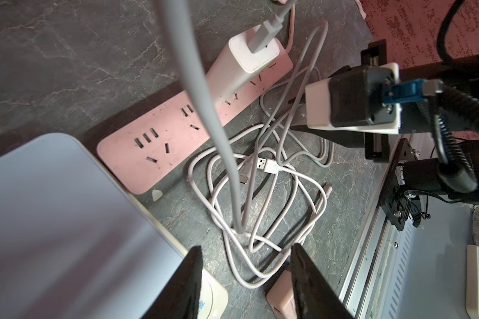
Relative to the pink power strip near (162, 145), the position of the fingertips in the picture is lower.
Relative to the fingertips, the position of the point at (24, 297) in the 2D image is lower.
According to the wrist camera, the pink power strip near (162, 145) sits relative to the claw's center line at 0.018 m up.
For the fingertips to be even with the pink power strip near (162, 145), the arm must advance 0.072 m.
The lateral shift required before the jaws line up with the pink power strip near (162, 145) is 0.064 m to the left.
